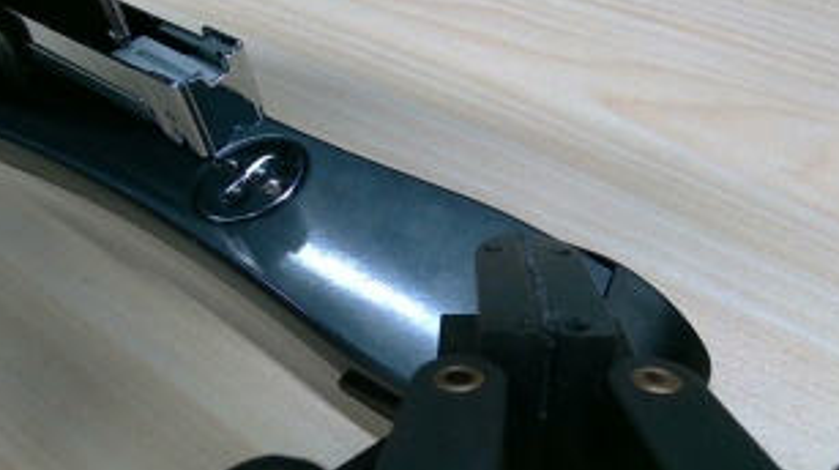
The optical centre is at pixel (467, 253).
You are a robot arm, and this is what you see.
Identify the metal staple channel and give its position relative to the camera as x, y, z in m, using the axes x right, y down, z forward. (-0.060, -0.037, 0.120)
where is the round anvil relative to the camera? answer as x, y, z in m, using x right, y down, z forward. (-0.048, -0.016, 0.131)
